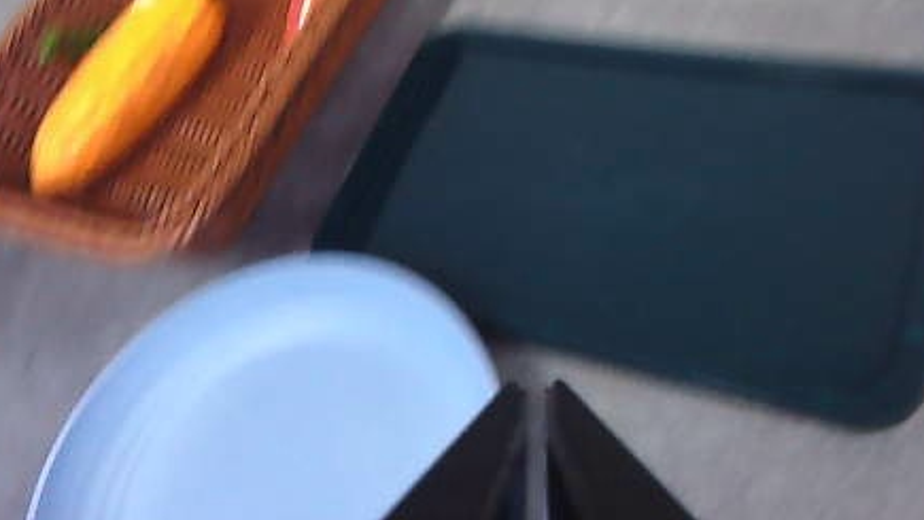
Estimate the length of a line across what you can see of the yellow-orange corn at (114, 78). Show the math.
Physical span ~ 4.9 cm
Edges: (86, 56), (162, 117)
Span in pixels = sqrt((162 - 86)**2 + (117 - 56)**2) = 97 px
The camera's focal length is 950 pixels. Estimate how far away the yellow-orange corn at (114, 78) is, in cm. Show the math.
Distance from the camera = focal length * physical span / span in pixels = 950 * 4.9 / 97 = 48.0 cm
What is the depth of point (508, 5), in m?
0.51
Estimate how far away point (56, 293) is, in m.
0.48
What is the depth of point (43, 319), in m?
0.48
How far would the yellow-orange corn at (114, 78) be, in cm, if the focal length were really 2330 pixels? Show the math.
Distance from the camera = focal length * physical span / span in pixels = 2330 * 4.9 / 97 = 117.7 cm
